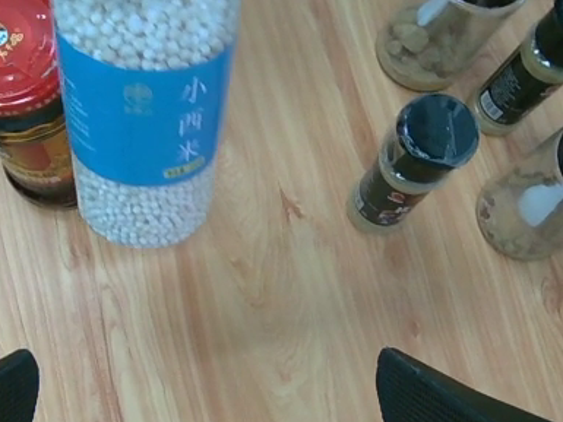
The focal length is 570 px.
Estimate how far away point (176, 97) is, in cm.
17.4
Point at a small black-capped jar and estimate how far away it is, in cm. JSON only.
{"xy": [430, 142], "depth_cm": 27.2}
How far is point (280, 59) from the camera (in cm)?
39.7
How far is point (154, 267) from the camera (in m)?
0.362
